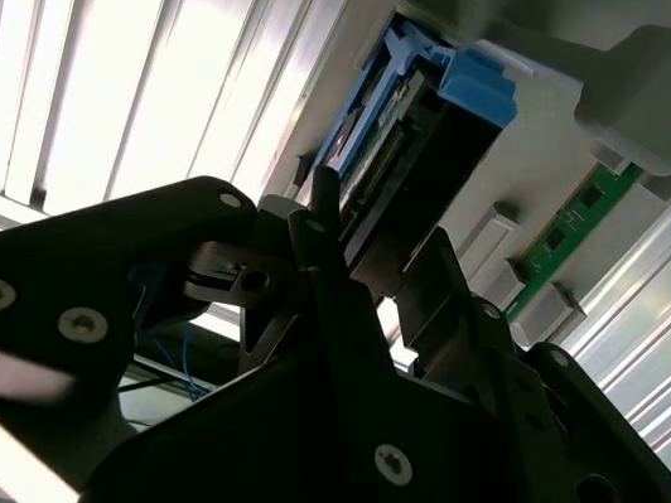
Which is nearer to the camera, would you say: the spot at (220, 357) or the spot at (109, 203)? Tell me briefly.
The spot at (109, 203) is nearer.
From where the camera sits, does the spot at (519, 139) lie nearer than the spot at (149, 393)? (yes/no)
yes
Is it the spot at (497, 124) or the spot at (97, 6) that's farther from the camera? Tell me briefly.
I'd go with the spot at (97, 6).
